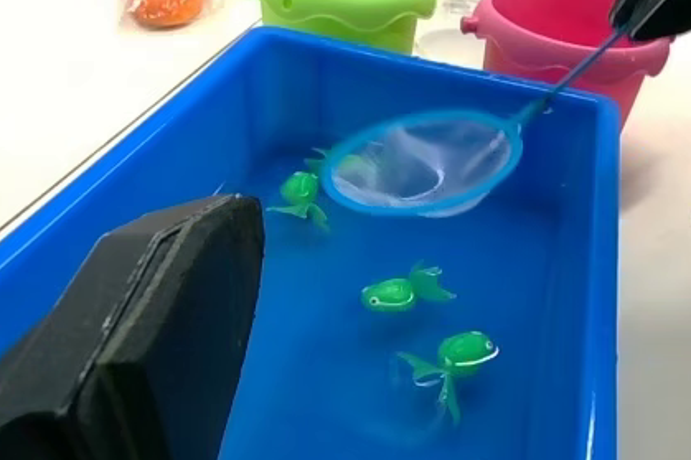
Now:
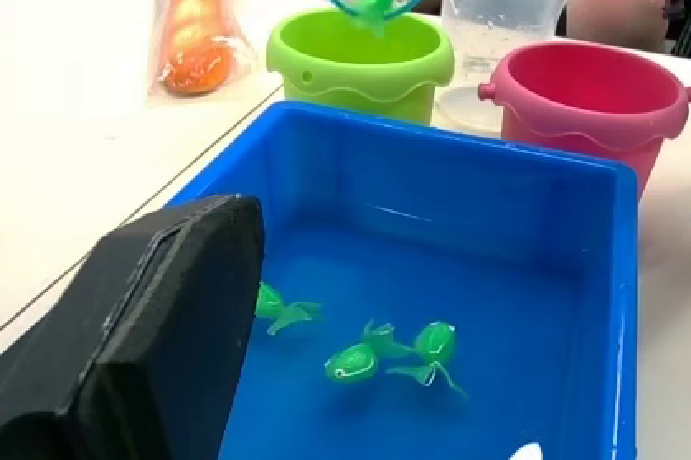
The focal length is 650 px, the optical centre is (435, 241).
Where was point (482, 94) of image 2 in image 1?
[464, 27]
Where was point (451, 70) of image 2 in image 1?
[432, 3]
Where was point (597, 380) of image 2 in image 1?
[579, 296]
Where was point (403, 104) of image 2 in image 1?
[384, 34]
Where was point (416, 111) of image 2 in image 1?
[398, 41]
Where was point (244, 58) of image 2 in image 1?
out of view
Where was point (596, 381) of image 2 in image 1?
[577, 298]
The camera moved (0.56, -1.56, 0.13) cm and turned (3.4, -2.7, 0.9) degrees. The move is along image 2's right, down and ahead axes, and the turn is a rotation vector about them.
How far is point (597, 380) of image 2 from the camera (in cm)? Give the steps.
Same point in image 1: (579, 296)
Lens distortion: small
Corrected for the turn = (579, 296) rotated by (-3.4, 2.7, -0.9) degrees = (614, 333)
Disparity in y = 333 − 380 = -47 px
Pixels from centre = 333 − 241 = 92 px
Depth = (focal length × move down − pixels from centre × move ahead) / disparity = (650 × (-1.56) − 92 × 0.13) / (-47) = (-1014 − 11.96) / (-47) = -1025.96 / (-47) = 21.8 cm
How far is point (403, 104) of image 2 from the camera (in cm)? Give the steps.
Same point in image 1: (384, 34)
Lens distortion: small
Corrected for the turn = (384, 34) rotated by (-3.4, 2.7, -0.9) degrees = (412, 77)
Disparity in y = 77 − 104 = -27 px
Pixels from centre = 77 − 241 = -164 px
Depth = (focal length × move down − pixels from centre × move ahead) / disparity = (650 × (-1.56) − (-164) × 0.13) / (-27) = (-1014 − (-21.32)) / (-27) = -992.68 / (-27) = 36.8 cm
